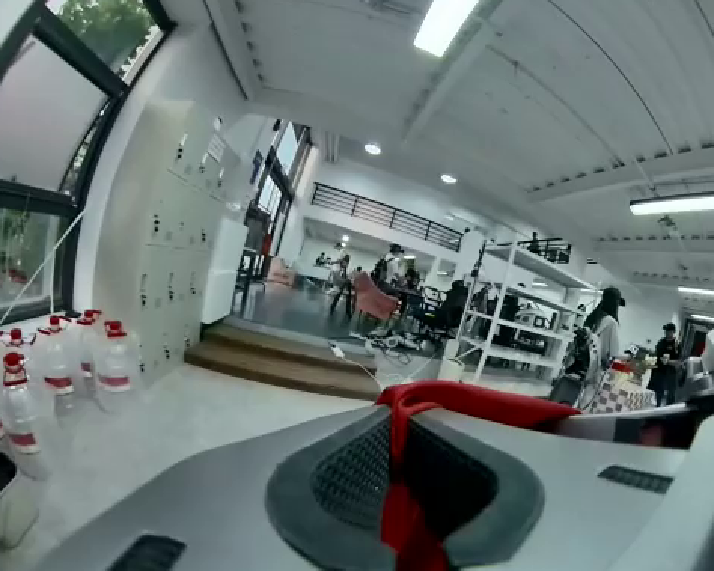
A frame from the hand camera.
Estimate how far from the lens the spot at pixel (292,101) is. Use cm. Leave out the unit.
217.2
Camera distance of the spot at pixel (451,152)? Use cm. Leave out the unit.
238.4
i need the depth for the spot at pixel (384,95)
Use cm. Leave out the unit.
184.5
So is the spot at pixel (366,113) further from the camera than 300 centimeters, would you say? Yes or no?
no
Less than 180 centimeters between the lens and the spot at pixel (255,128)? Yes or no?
no
